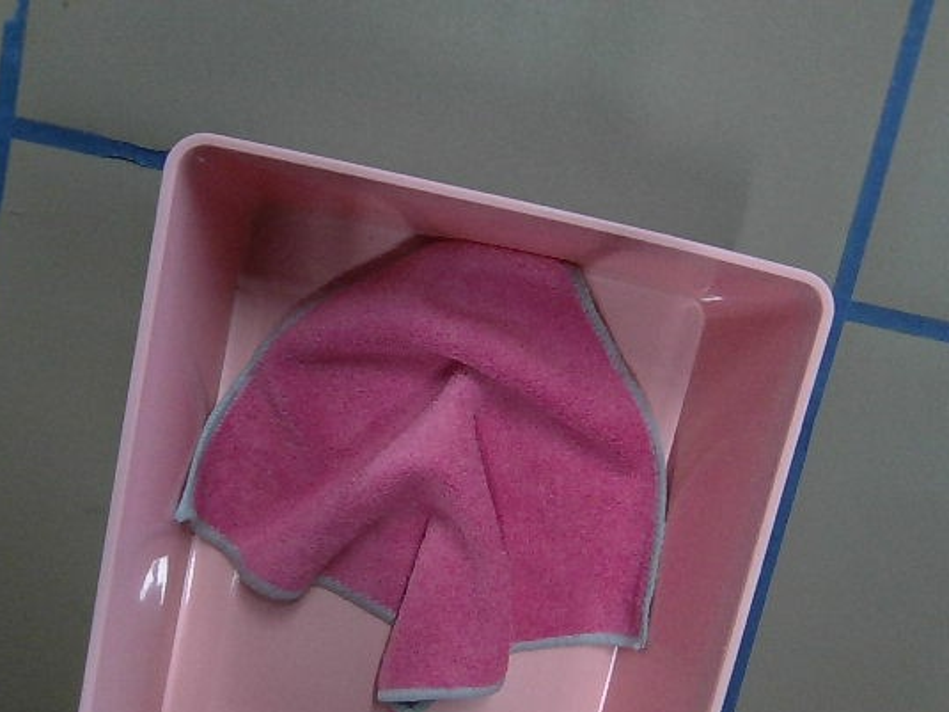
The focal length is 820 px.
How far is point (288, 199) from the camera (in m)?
0.37
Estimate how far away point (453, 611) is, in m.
0.39
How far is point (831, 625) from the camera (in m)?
0.43
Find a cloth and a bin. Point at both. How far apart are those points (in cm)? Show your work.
Cloth: at (439, 462), depth ≈ 37.0 cm
Bin: at (156, 535), depth ≈ 35.1 cm
Gap across the image ≈ 12.4 cm
Depth gap = 37.0 - 35.1 = 1.9 cm
Straight-line distance = √(gap across the image² + depth gap²) = √(12.4² + 1.9²) = 12.5 cm
